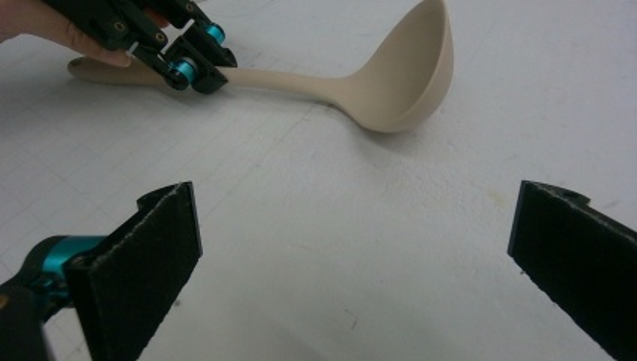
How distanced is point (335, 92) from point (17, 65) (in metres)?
0.297

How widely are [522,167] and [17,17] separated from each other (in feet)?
0.975

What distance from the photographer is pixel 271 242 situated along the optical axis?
16.4cm

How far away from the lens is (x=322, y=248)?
15.9cm

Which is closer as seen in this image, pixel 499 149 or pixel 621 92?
pixel 499 149

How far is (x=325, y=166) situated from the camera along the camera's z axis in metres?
0.192

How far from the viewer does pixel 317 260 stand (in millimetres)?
156

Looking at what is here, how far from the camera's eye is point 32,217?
0.186 meters

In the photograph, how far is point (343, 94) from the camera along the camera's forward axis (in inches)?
8.66

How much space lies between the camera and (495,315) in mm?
133

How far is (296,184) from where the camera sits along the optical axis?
0.608ft

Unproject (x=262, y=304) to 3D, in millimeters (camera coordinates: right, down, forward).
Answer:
(-25, 55, 144)

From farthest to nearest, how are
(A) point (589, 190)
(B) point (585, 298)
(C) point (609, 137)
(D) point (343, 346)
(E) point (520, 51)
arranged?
(E) point (520, 51)
(C) point (609, 137)
(A) point (589, 190)
(D) point (343, 346)
(B) point (585, 298)

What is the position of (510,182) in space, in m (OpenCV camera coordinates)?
(0.103, 0.001, 0.174)

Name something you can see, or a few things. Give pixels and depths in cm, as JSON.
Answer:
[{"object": "ladle", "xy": [391, 74], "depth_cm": 21.1}]

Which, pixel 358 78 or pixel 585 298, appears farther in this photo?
pixel 358 78

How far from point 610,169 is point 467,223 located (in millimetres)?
87

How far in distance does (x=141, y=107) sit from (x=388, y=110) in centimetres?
17.9
